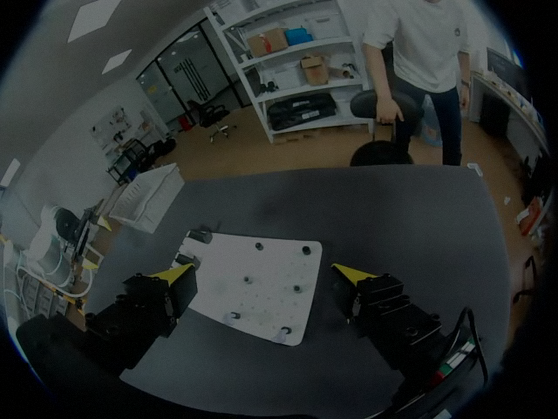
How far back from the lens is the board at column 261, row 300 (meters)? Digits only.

0.24

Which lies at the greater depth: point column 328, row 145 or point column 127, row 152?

point column 127, row 152

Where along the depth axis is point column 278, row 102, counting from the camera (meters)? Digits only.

1.91

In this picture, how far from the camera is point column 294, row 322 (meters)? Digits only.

0.20

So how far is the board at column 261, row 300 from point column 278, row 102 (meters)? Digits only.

2.12

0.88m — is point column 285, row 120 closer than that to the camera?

no

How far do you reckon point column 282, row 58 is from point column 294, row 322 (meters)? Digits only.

2.20

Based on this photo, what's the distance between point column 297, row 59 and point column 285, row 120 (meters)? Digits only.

0.73

